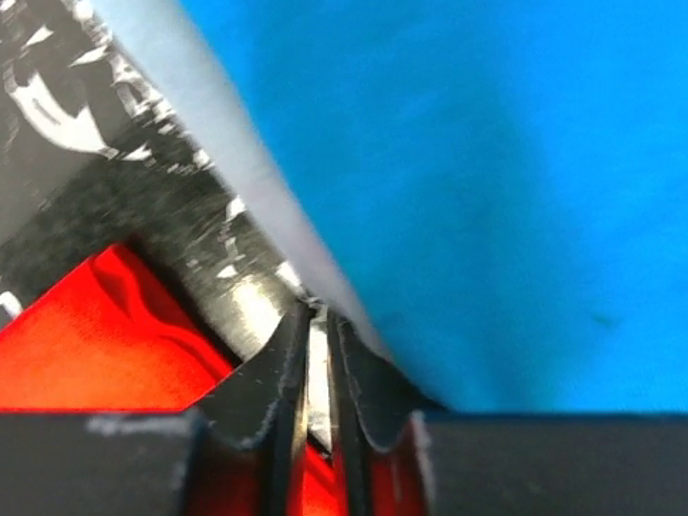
[request] Which side of the red cloth at 76,354 would you tap to send it toward the middle of the picture, right or left?
[reply] left
[request] If the red cloth at 76,354 were knocked straight sideways toward the farther of the photo's left and right edges, which edge would it head for, right or left?
[reply] right
